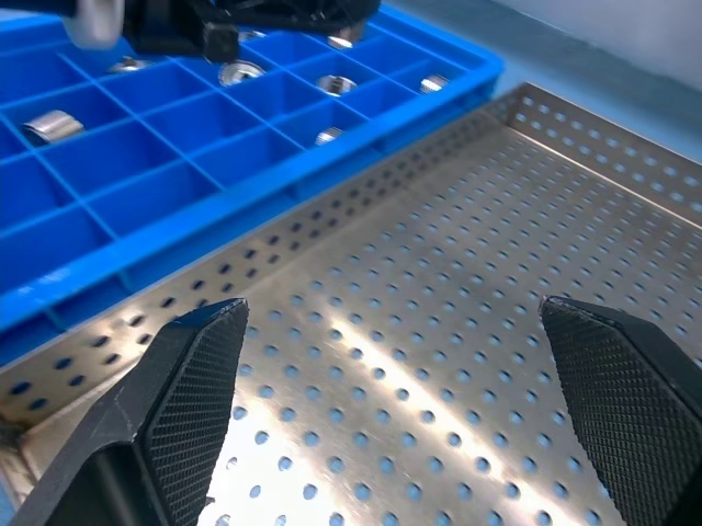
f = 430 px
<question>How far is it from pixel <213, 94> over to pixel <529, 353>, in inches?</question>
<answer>10.4 in.</answer>
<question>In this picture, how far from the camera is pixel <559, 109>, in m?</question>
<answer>0.382 m.</answer>
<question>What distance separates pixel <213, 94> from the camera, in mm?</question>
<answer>302 mm.</answer>
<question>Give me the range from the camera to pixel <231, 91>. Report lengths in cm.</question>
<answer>31.4 cm.</answer>
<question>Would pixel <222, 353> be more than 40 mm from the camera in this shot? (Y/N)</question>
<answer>Y.</answer>
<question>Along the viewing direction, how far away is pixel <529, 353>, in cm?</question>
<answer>24.1 cm.</answer>
